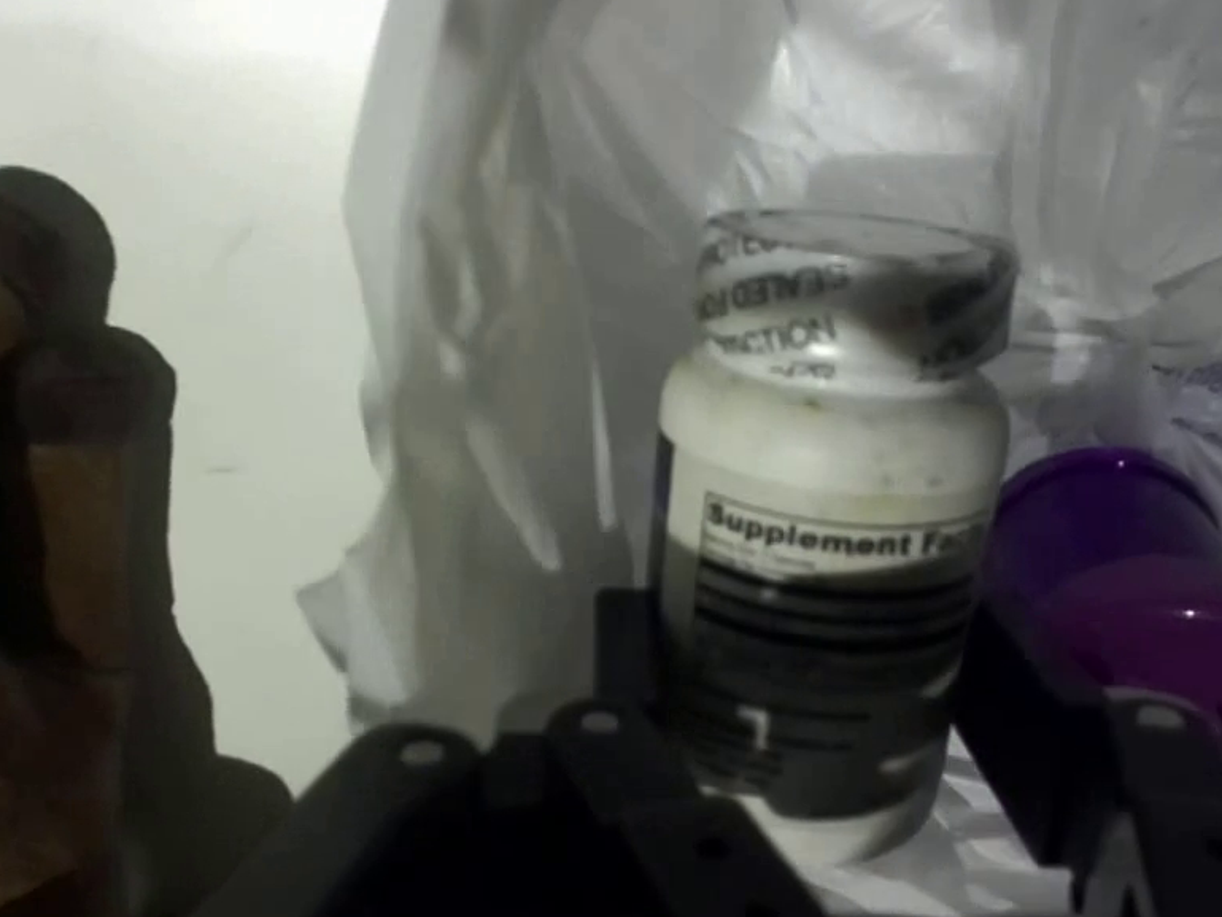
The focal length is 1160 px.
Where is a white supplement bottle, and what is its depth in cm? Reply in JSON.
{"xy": [831, 453], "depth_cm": 14.0}
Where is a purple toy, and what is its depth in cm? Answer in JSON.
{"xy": [1149, 604], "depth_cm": 17.5}
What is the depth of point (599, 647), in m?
0.146
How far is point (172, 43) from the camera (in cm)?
21.1
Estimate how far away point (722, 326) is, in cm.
14.9
